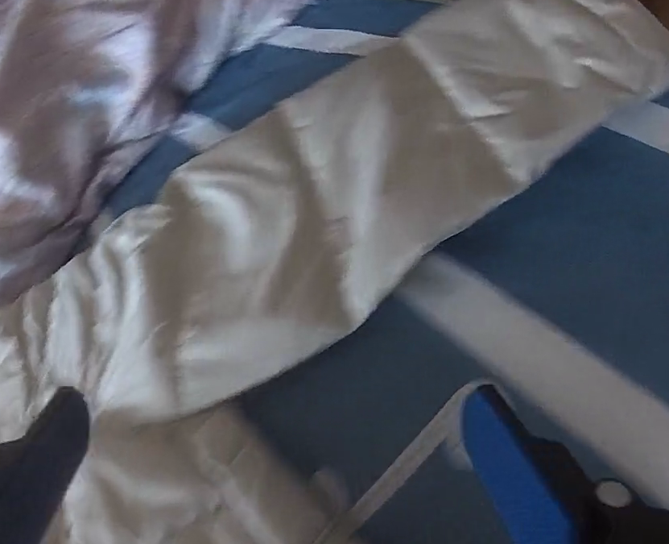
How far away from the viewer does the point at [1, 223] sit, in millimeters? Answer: Its depth is about 414 millimeters.
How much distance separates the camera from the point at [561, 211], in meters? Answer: 0.219 meters from the camera.
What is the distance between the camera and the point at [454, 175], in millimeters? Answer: The point at [454, 175] sits about 230 millimeters away.
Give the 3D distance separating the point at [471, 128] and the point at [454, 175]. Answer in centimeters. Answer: Around 3.2 centimeters.
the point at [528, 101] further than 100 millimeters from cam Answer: Yes
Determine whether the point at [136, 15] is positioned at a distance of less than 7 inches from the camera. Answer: No
